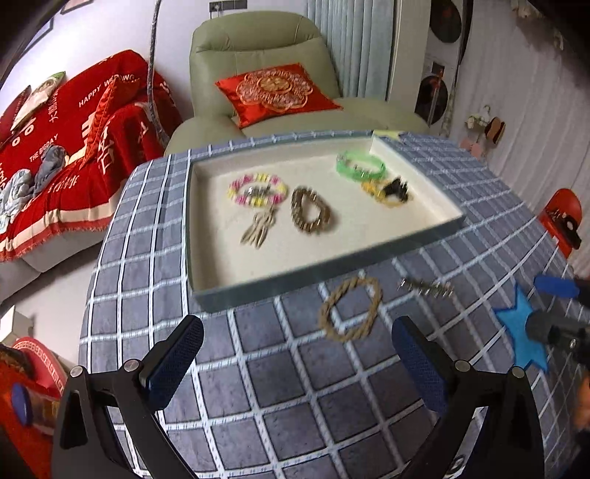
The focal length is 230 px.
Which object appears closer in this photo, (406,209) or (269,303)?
(269,303)

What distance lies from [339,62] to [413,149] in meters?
1.05

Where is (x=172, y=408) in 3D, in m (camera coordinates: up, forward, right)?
(-0.116, 0.121, -0.094)

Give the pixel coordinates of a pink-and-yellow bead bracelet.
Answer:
[258,190]

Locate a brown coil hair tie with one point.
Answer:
(310, 216)

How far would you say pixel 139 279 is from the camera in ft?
0.62

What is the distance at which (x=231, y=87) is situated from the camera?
742 millimetres

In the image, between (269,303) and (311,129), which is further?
(311,129)

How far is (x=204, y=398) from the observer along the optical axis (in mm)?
129

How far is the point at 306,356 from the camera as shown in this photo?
153 mm

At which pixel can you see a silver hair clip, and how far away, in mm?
(426, 287), 186 mm

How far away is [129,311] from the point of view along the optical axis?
0.549 feet

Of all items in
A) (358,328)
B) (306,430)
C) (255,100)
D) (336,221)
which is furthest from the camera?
(255,100)

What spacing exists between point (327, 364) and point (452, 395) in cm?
10.8

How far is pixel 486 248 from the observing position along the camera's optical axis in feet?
0.73

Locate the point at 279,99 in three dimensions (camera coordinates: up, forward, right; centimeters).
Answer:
(57.3, 71.3, -6.8)

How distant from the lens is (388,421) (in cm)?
11.8

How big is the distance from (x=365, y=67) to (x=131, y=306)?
4.369ft

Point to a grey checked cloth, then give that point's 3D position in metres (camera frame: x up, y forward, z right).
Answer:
(258, 387), at (-0.095, 0.137, -0.027)

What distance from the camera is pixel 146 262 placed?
0.20m

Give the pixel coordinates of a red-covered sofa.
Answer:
(72,126)

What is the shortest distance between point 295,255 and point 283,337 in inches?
2.98

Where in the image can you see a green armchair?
[258, 55]
